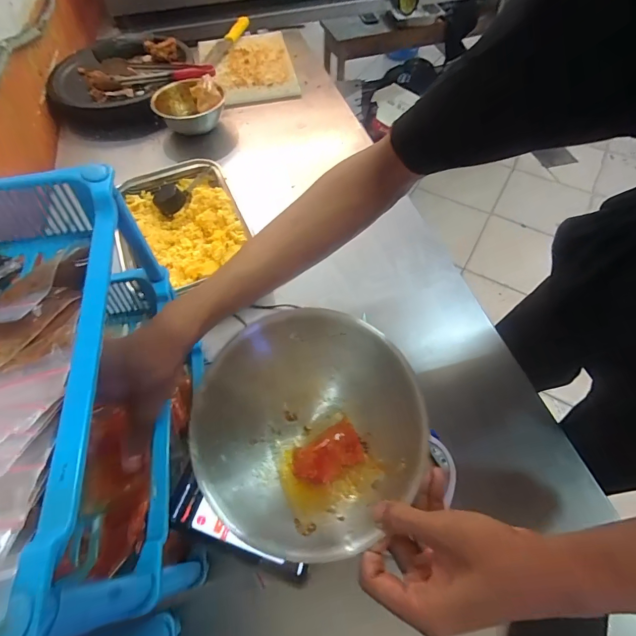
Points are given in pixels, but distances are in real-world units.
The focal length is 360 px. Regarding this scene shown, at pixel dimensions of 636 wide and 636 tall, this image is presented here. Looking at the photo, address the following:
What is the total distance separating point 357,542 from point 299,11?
1.441 metres

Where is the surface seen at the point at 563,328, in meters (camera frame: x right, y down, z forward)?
(0.324, 0.012, 0.500)

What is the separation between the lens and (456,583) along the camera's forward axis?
243mm

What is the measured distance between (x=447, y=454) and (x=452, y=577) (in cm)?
22.5

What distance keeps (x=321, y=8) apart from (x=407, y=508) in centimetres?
144.3

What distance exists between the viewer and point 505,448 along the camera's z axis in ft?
1.629

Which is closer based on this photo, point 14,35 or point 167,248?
point 167,248

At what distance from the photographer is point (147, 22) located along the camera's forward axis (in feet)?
3.315

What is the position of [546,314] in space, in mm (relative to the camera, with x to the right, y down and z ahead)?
(310, -8, 511)

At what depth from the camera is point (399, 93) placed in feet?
5.163

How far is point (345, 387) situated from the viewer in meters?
0.386

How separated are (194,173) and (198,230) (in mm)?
134

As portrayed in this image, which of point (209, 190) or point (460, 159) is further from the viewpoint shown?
point (209, 190)

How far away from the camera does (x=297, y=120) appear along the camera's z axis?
82.8 centimetres

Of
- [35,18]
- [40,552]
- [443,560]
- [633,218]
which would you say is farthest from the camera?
[35,18]

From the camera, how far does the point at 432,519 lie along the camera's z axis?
0.875ft

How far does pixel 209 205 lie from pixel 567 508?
67.0 cm

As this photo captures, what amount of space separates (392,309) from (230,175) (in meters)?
0.465

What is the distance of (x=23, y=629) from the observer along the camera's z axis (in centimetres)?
14.6

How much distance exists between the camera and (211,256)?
579mm

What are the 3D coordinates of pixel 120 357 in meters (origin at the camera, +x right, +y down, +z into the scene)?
(-0.155, 0.030, 0.280)

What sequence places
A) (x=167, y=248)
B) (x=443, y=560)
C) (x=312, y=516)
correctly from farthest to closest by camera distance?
(x=167, y=248), (x=312, y=516), (x=443, y=560)

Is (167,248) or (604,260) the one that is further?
(167,248)
